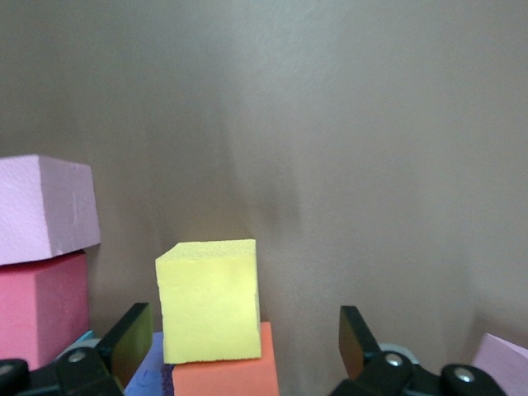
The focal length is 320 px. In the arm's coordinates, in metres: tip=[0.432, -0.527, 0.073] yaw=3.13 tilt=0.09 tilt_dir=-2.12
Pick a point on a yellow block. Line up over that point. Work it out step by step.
Yellow block: at (208, 286)
Spot straight below the gripper: (246, 320)
Offset right in the picture ≈ -0.020 m
Offset up in the picture ≈ 0.018 m
Picture right, in the arm's axes = (cos(yaw), sin(yaw)) = (cos(3.13), sin(3.13)) = (-1.000, 0.012)
Picture up, in the arm's axes = (-sin(yaw), cos(yaw)) = (-0.012, -1.000)
Move = offset right × picture right + offset up × picture up = -0.020 × (-1.000, 0.012) + 0.018 × (-0.012, -1.000) = (0.020, -0.018) m
New position = tip + move = (0.432, -0.527) + (0.020, -0.018) = (0.452, -0.545) m
Distance to move = √(0.020² + (-0.018)²) = 0.027 m
Lined up to begin with (within 0.02 m)? 0.027 ≥ 0.02, so no
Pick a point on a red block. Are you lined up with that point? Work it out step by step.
Red block: at (252, 377)
Spot straight below the gripper: (246, 320)
Offset right in the picture ≈ 0.001 m
Offset up in the picture ≈ -0.029 m
Picture right, in the arm's axes = (cos(yaw), sin(yaw)) = (cos(3.13), sin(3.13)) = (-1.000, 0.012)
Picture up, in the arm's axes = (-sin(yaw), cos(yaw)) = (-0.012, -1.000)
Move = offset right × picture right + offset up × picture up = 0.001 × (-1.000, 0.012) + (-0.029) × (-0.012, -1.000) = (-0.001, 0.029) m
New position = tip + move = (0.432, -0.527) + (-0.001, 0.029) = (0.431, -0.498) m
Distance to move = √((-0.001)² + 0.029²) = 0.029 m
Lined up (within 0.02 m)? 0.029 ≥ 0.02, so no
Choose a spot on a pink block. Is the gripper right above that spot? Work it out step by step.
Pink block: at (43, 293)
Spot straight below the gripper: (246, 320)
Offset right in the picture ≈ -0.123 m
Offset up in the picture ≈ 0.010 m
Picture right, in the arm's axes = (cos(yaw), sin(yaw)) = (cos(3.13), sin(3.13)) = (-1.000, 0.012)
Picture up, in the arm's axes = (-sin(yaw), cos(yaw)) = (-0.012, -1.000)
Move = offset right × picture right + offset up × picture up = -0.123 × (-1.000, 0.012) + 0.010 × (-0.012, -1.000) = (0.123, -0.011) m
New position = tip + move = (0.432, -0.527) + (0.123, -0.011) = (0.555, -0.538) m
Distance to move = √(0.123² + (-0.011)²) = 0.123 m
Lined up (within 0.02 m)? 0.123 ≥ 0.02, so no
